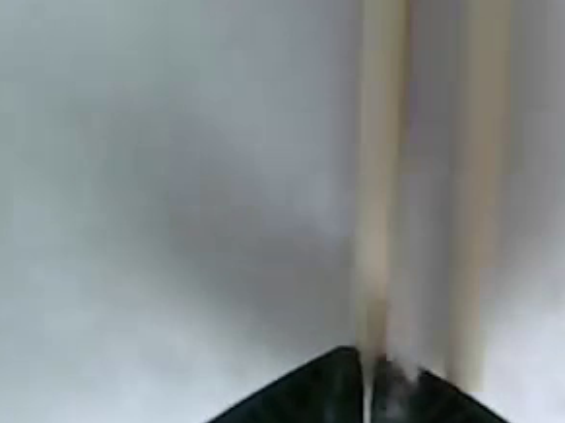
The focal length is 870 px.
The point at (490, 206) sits 5.1 inches from the camera.
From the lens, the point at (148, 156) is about 5.2 inches away.
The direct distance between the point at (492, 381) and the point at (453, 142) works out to 1.6 inches.
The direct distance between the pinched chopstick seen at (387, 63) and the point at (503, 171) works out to 0.9 inches.
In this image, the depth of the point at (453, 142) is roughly 5.1 inches.
